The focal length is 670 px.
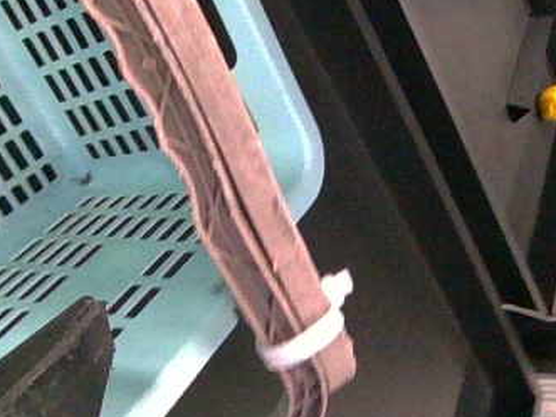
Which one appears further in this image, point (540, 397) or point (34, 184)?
point (540, 397)

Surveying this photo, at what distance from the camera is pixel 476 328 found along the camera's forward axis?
0.973m

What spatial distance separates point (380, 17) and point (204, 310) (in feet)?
1.978

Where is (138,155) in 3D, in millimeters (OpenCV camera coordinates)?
(-96, -37, 472)

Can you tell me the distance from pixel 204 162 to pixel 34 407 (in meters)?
0.103

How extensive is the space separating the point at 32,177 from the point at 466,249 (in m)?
0.595

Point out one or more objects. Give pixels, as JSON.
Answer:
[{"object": "white tie", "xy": [304, 338]}]

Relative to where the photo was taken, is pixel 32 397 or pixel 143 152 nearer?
pixel 32 397

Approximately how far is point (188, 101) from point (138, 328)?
0.181m

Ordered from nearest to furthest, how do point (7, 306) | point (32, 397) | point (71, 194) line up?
1. point (32, 397)
2. point (7, 306)
3. point (71, 194)

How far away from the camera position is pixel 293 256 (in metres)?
0.193

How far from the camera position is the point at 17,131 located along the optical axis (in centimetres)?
46.5

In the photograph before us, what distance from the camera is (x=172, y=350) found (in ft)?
0.992

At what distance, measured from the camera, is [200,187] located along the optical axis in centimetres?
18.5

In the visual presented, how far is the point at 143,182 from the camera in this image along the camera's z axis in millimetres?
471

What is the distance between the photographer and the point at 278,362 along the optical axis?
0.204 meters

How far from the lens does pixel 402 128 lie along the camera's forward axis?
79.3cm

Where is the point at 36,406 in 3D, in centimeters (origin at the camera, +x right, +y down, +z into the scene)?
(-2.9, 2.4, 8.4)
